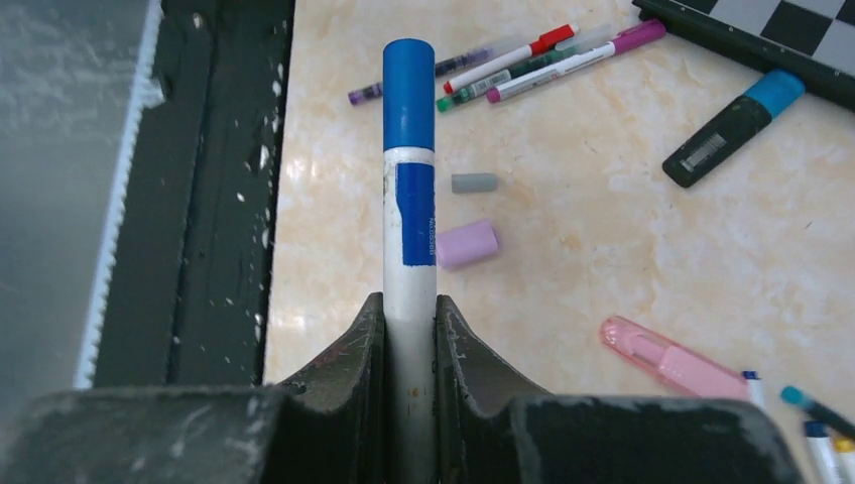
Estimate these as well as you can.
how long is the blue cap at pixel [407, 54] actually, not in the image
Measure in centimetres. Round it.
My estimate is 3 cm.
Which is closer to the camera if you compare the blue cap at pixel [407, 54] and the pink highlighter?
The blue cap sits closer.
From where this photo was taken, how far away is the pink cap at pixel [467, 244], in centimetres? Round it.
About 28 cm.
